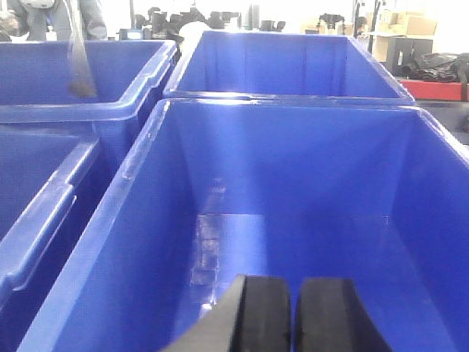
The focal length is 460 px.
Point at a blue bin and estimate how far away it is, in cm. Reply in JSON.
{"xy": [230, 65], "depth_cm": 100.8}
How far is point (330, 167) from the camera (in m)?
0.634
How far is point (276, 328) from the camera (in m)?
0.096
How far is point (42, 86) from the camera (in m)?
0.782
